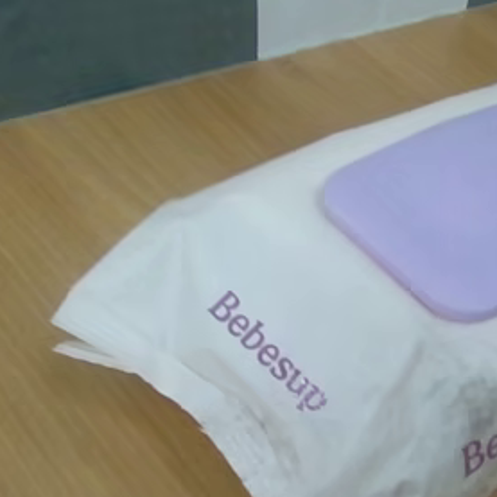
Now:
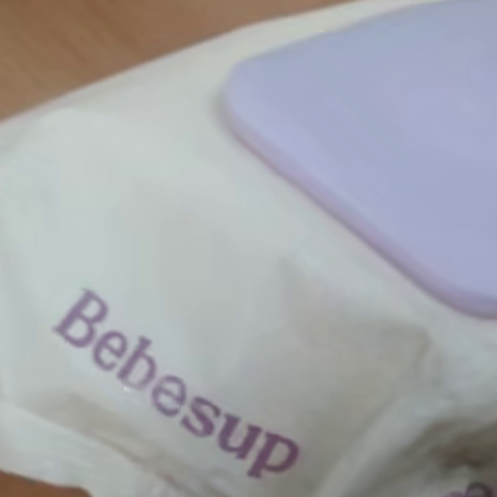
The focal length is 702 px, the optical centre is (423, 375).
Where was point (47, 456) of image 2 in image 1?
[220, 377]
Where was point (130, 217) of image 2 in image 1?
[271, 244]
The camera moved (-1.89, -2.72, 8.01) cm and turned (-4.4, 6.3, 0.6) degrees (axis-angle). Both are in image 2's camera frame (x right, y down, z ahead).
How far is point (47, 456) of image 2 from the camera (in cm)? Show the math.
Same point in image 1: (220, 377)
Lens distortion: small
Without the rotation = (220, 377) rotated by (4.4, -6.3, -0.6) degrees = (132, 325)
Parallax in y = 325 - 456 = -131 px
Pixels from centre = 325 - 375 = -50 px
Depth = (focal length * move down - pixels from centre * move ahead) / parallax = (702 * (-2.72) - (-50) * 8.01) / (-131) = (-1909.44 - (-400.5)) / (-131) = -1508.94 / (-131) = 11.5 cm
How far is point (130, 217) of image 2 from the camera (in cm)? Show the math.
Same point in image 1: (271, 244)
Lens distortion: small
Without the rotation = (271, 244) rotated by (4.4, -6.3, -0.6) degrees = (183, 184)
Parallax in x = 183 - 130 = 53 px
Pixels from centre = 183 - 423 = -240 px
Depth = (focal length * move right - pixels from centre * move ahead) / parallax = (702 * (-1.89) - (-240) * 8.01) / 53 = (-1326.78 - (-1922.4)) / 53 = 595.62 / 53 = 11.2 cm
